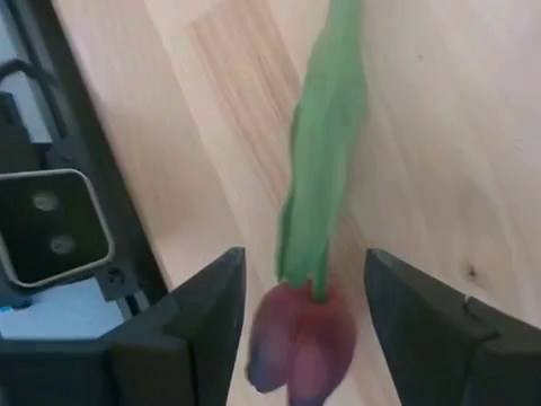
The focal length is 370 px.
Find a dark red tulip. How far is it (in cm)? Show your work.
Location: (304, 328)
Endpoints: (250, 338), (353, 351)
Apparent size = √((353 - 250)² + (351 - 338)²) = 104 px
Actual size ≈ 3.3 cm
Depth = focal length · actual size / apparent size = 370 · 3.3 / 104 = 11.7 cm
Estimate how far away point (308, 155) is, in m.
0.118
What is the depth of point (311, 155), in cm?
11.8
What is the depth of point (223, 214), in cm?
14.7
